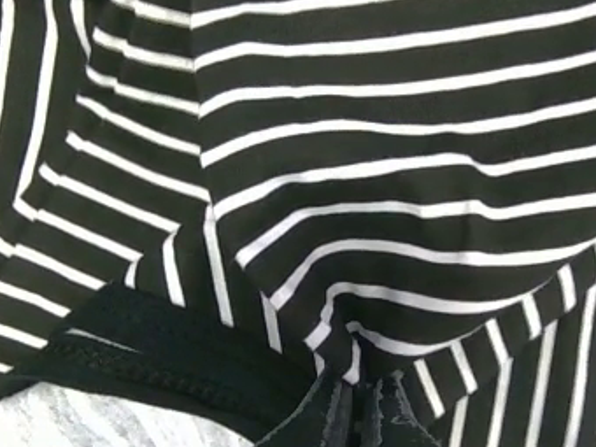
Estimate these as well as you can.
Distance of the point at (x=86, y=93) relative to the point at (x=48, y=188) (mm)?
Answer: 23 mm
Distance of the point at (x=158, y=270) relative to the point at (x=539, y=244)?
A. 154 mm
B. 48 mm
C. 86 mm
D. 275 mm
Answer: C
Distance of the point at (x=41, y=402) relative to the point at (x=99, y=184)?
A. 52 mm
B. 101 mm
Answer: A
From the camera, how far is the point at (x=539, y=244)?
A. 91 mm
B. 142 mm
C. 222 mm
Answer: B
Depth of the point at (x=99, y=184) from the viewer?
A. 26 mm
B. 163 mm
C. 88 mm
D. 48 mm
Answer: B
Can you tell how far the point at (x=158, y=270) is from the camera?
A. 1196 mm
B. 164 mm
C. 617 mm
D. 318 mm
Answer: B
